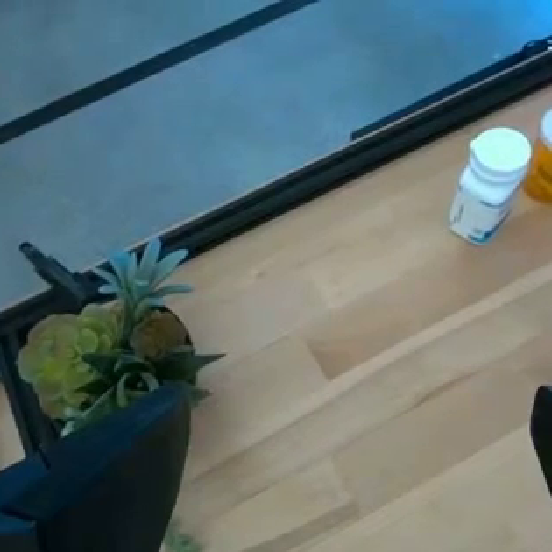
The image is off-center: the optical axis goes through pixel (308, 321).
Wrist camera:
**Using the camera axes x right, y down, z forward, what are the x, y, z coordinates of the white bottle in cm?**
(12.6, -9.8, 39.0)

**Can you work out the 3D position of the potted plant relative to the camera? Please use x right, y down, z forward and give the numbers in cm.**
(-11.9, 1.9, 32.7)

